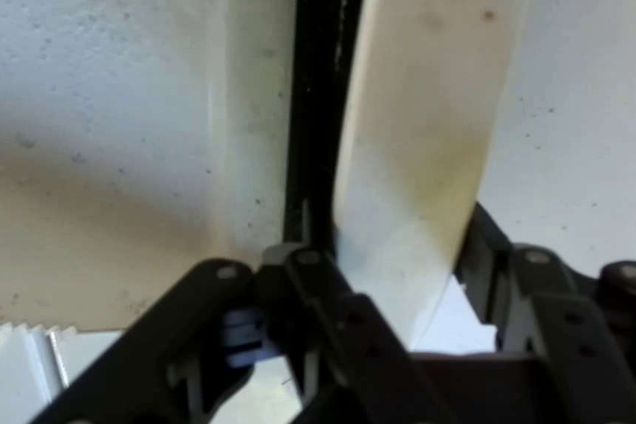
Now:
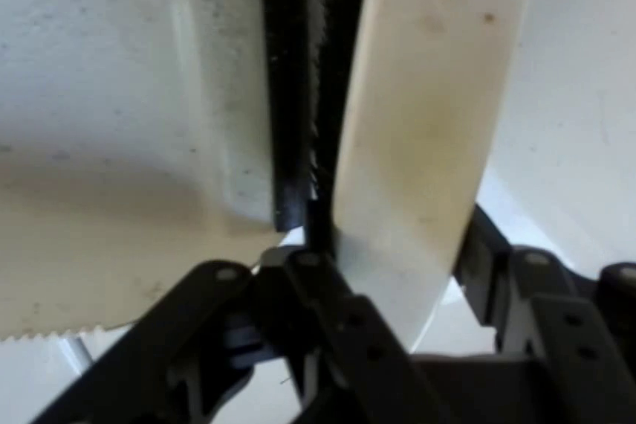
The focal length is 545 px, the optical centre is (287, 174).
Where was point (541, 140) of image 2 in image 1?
[577, 217]
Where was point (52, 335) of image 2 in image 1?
[21, 326]
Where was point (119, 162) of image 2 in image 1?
[135, 174]
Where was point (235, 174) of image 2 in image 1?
[248, 204]
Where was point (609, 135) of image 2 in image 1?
out of view
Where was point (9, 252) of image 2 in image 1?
[5, 243]
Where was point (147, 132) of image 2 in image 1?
[166, 146]
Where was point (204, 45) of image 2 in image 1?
[234, 62]
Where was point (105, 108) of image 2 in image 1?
[130, 115]
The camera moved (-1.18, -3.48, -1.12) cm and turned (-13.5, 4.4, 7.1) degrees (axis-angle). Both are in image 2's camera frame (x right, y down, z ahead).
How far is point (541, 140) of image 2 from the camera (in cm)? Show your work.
In image 1: (577, 217)
Lens distortion: small
Corrected for the turn = (577, 217) rotated by (13.5, -4.4, -7.1) degrees = (525, 56)
Parallax in y = 56 - 140 = -84 px
Pixels from centre = 56 - 174 = -118 px
Depth = (focal length * move down - pixels from centre * move ahead) / parallax = (545 * (-3.48) - (-118) * (-1.12)) / (-84) = (-1896.6 - 132.16) / (-84) = -2028.76 / (-84) = 24.2 cm
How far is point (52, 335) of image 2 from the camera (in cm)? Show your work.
In image 1: (21, 326)
Lens distortion: small
Corrected for the turn = (21, 326) rotated by (13.5, -4.4, -7.1) degrees = (-6, 231)
Parallax in y = 231 - 335 = -104 px
Pixels from centre = 231 - 174 = 57 px
Depth = (focal length * move down - pixels from centre * move ahead) / parallax = (545 * (-3.48) - 57 * (-1.12)) / (-104) = (-1896.6 - (-63.84)) / (-104) = -1832.76 / (-104) = 17.6 cm
